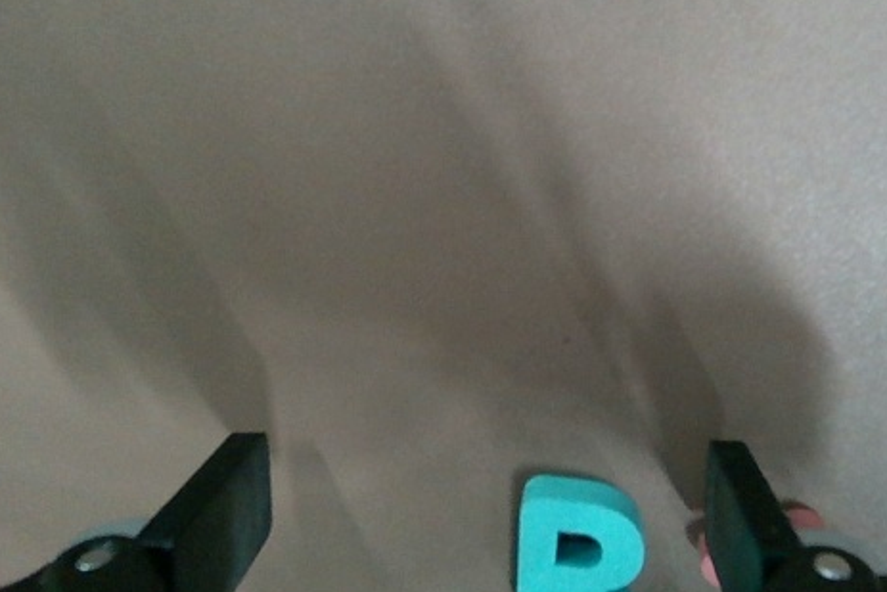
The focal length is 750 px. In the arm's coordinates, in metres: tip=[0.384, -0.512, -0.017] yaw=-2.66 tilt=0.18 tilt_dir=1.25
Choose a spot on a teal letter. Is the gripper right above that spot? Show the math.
Teal letter: pixel (579, 527)
Spot straight below the gripper: (490, 476)
Offset right in the image ≈ 0.021 m
Offset up in the image ≈ -0.001 m
Image right, in the arm's axes = (cos(yaw), sin(yaw)) = (cos(-2.66), sin(-2.66)) = (-0.886, -0.463)
Image up, in the arm's axes = (-sin(yaw), cos(yaw)) = (0.463, -0.886)
Move = offset right · image right + offset up · image up = 0.021 · (-0.886, -0.463) + (-0.001) · (0.463, -0.886) = (-0.019, -0.009) m
Goal = tip + move = (0.384, -0.512) + (-0.019, -0.009) = (0.365, -0.521) m
Length of the move = √((-0.019)² + (-0.009)²) = 0.021 m
Lined up (within 0.02 m)? 0.021 ≥ 0.02, so no
